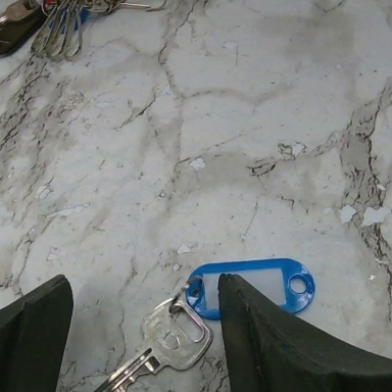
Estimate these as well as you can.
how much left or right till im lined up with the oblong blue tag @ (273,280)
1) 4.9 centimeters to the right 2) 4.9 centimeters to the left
1

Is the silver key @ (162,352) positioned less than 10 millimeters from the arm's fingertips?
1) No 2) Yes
1

